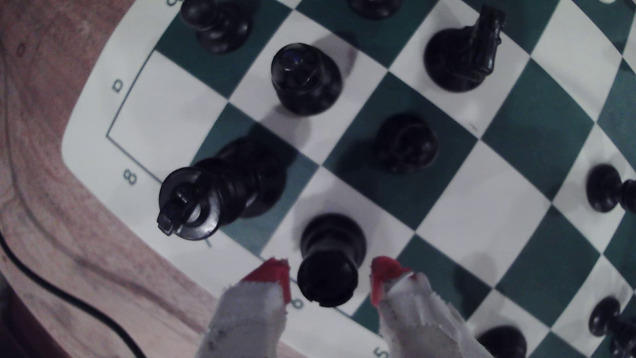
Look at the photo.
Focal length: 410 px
What's the distance to the spot at pixel column 41, row 109 from the camera position? Answer in a sentence.
The spot at pixel column 41, row 109 appears at a camera distance of 131 millimetres.
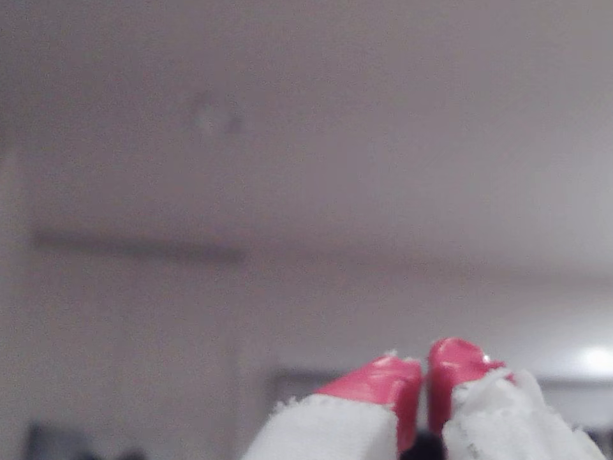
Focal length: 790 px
What's the distance to the spot at pixel column 232, row 335 from the camera position? Answer in a sentence.
The spot at pixel column 232, row 335 appears at a camera distance of 2011 millimetres.
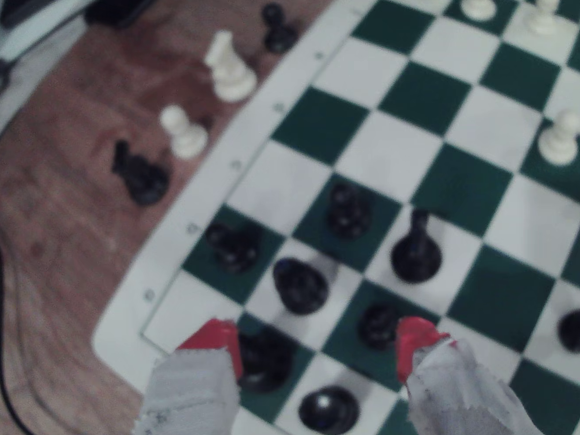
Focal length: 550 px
What's the distance to the spot at pixel column 450, row 73 from the camera position? Answer in a sentence.
The spot at pixel column 450, row 73 appears at a camera distance of 249 millimetres.
